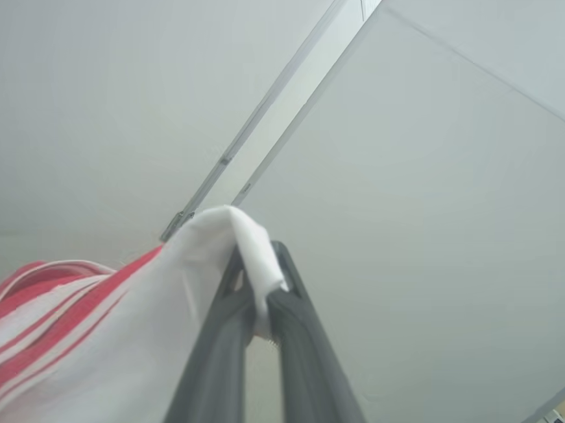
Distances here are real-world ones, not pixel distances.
Q: distance between the spot at pixel (332, 251) and the spot at pixel (480, 38)?
A: 619 millimetres
Q: I want to know how far the spot at pixel (564, 221) is from the camera.
A: 725 millimetres
Q: i need the depth for the spot at pixel (466, 185)
A: 778 millimetres
Q: Estimate the camera's range to the spot at pixel (490, 224).
A: 762 millimetres
Q: how far away is the spot at pixel (364, 214) from the camera in this shot
A: 837 millimetres
Q: From where this photo was taken, how far away is the spot at pixel (332, 251)?
A: 855 millimetres
Q: What distance is the spot at pixel (497, 201) from the camera at?
A: 761 millimetres
Q: The spot at pixel (480, 38): more than 2000 millimetres from the lens or not?
A: no
